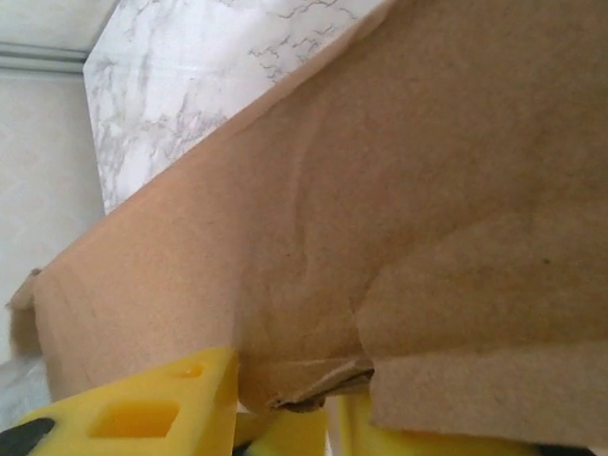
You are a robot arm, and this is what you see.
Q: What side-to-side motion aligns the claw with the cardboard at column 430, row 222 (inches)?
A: It comes to 0.7in right.
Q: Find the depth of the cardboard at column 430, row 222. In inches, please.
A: 2.5in or so.
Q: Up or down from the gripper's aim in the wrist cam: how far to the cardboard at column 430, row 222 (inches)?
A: That's 1.6in up, gripper frame.
